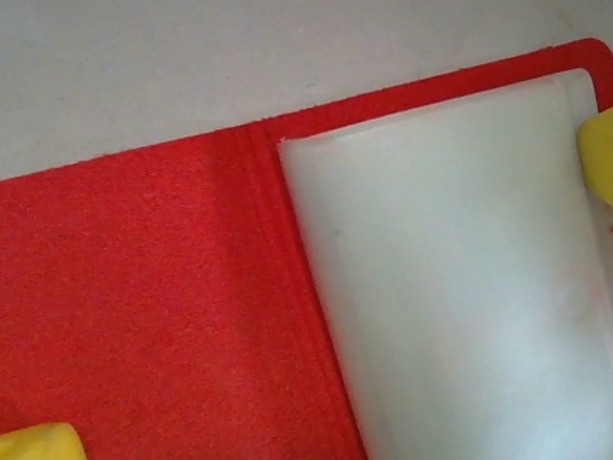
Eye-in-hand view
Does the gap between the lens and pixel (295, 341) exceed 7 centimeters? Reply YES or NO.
YES.

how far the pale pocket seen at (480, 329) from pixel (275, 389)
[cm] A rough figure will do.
5 centimeters.

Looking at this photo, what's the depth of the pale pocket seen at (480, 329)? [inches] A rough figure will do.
5 inches.

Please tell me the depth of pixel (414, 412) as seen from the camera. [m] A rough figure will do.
0.12 meters.

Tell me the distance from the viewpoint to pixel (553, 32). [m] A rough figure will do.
0.13 meters.

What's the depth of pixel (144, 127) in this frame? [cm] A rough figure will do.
11 centimeters.

